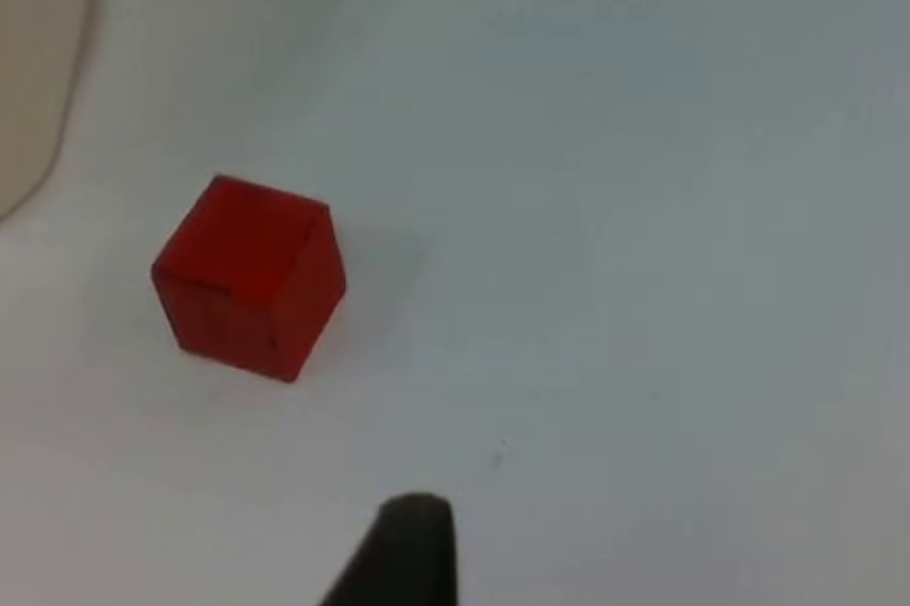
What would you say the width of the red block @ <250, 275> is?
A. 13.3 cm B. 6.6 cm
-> B.
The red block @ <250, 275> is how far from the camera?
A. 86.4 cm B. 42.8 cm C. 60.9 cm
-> B.
